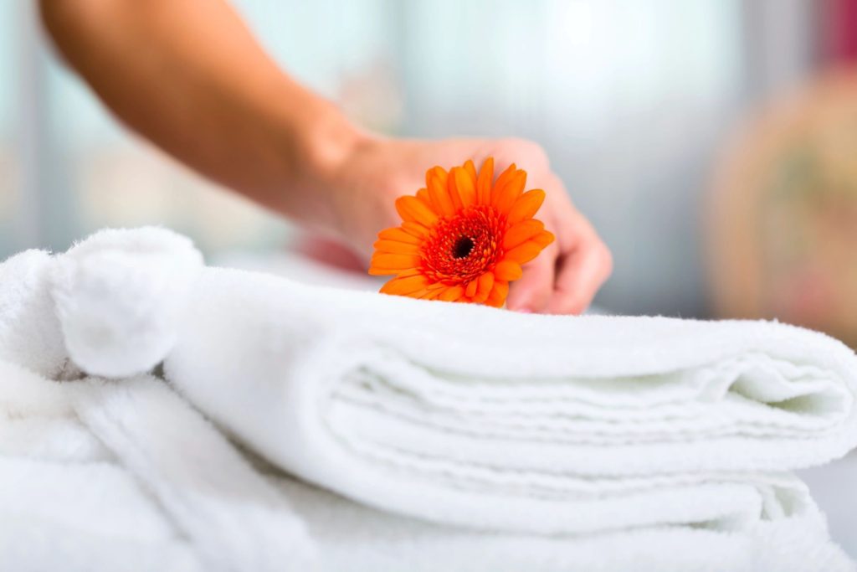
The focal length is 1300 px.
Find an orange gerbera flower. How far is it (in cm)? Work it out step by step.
Location: (462, 236)
Endpoints: (371, 274), (542, 198)
Size in pixels = √((542 − 371)² + (274 − 198)²) = 187 px
True size ≈ 8.2 cm
Distance = focal length × true size ÷ size in pixels = 1300 × 8.2 ÷ 187 = 57.0 cm
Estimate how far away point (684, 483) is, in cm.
48.9
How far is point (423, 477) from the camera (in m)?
0.454
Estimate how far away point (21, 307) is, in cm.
52.6
